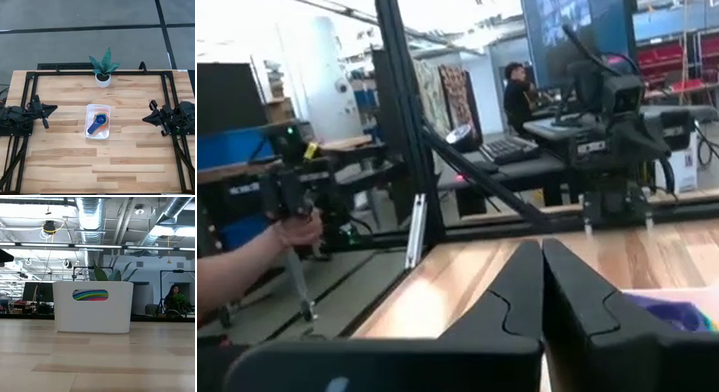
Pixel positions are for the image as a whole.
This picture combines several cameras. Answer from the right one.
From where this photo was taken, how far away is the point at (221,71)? Close to 2.973m.
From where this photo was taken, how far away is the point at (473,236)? Close to 0.813m.
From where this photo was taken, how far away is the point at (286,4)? Close to 4.122m.
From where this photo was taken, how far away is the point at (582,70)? Close to 0.604m.
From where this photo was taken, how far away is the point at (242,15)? Close to 3.993m.
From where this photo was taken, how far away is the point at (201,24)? Close to 3.740m.
